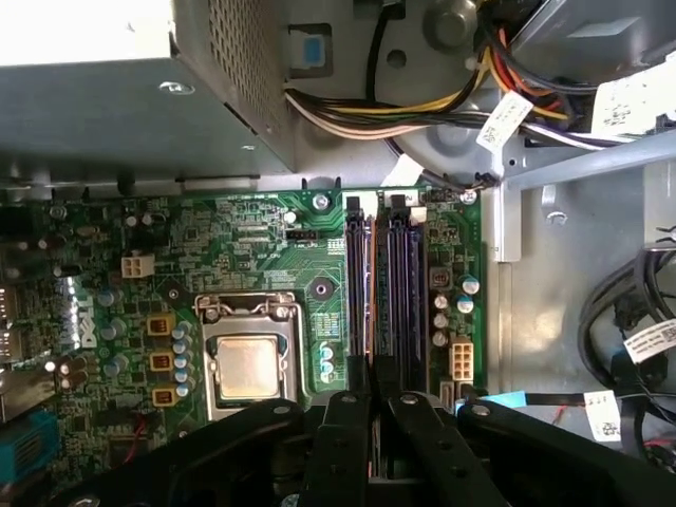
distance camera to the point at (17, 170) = 16.9 centimetres
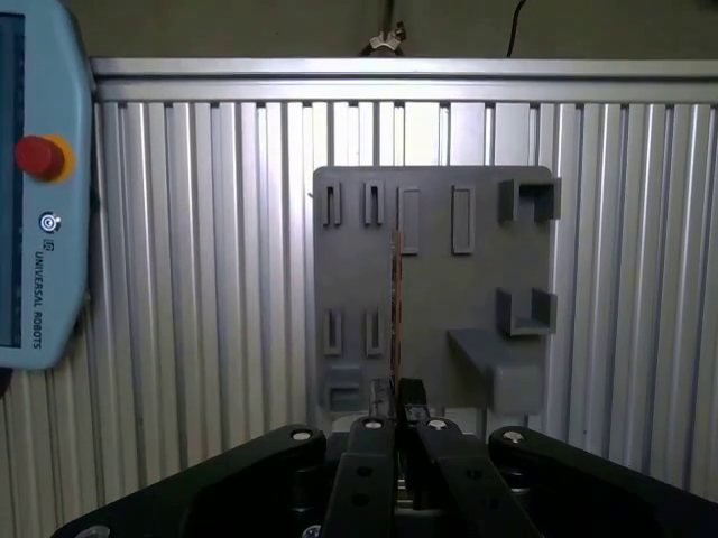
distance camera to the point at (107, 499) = 41.1 centimetres
